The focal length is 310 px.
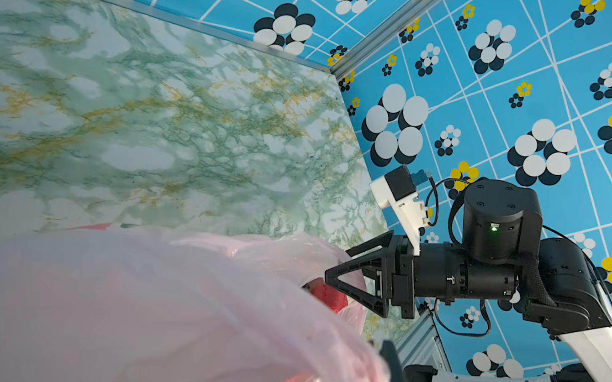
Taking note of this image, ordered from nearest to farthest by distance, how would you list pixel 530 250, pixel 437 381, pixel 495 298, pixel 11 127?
pixel 530 250, pixel 495 298, pixel 11 127, pixel 437 381

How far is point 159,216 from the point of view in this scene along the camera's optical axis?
1.579ft

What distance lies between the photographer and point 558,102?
22.01 inches

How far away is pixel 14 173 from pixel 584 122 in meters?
0.897

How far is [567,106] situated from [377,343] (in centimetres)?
63.6

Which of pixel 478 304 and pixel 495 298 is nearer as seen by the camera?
pixel 495 298

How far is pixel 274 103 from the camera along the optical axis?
0.709 m

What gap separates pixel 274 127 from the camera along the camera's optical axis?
685 millimetres

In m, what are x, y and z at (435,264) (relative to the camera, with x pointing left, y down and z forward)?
(-0.142, 0.075, 0.311)

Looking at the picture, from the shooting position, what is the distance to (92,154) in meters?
0.459

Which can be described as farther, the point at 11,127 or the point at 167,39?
the point at 167,39

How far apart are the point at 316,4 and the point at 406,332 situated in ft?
2.513

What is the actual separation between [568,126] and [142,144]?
79.0cm

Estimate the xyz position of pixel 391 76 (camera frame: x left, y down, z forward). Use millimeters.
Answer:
(-250, -310, 842)

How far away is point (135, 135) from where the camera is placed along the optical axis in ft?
1.639

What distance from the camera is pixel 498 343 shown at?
2.331 ft

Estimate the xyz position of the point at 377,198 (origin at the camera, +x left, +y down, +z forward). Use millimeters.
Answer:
(-82, 7, 329)

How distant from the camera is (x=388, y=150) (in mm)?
876

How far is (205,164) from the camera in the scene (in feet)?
1.815

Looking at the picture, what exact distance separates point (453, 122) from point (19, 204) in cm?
77.5

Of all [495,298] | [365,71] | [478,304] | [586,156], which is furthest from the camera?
[365,71]

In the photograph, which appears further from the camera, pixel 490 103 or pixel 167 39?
pixel 490 103

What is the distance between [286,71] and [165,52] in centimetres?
27.9
